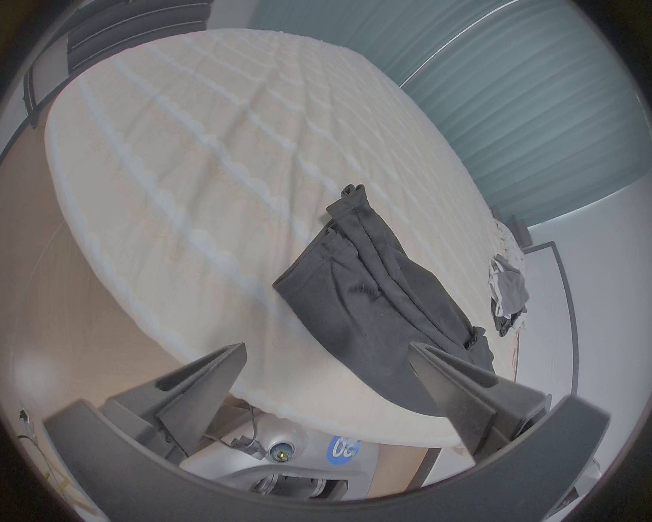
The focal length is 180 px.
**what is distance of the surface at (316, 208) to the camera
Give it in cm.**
19.1 cm.

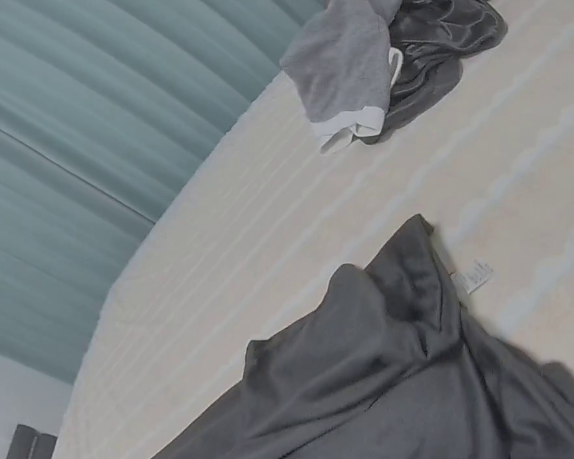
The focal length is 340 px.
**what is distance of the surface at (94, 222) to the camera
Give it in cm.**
168.5 cm.

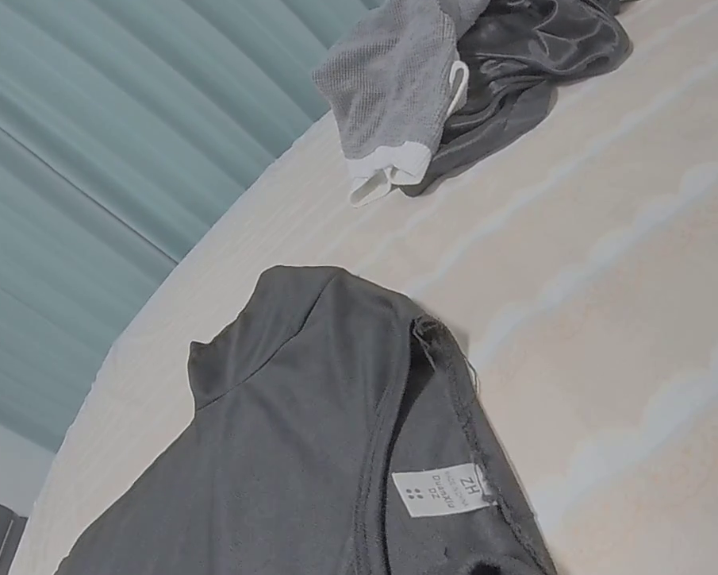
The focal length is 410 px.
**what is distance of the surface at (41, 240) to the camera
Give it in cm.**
156.1 cm.

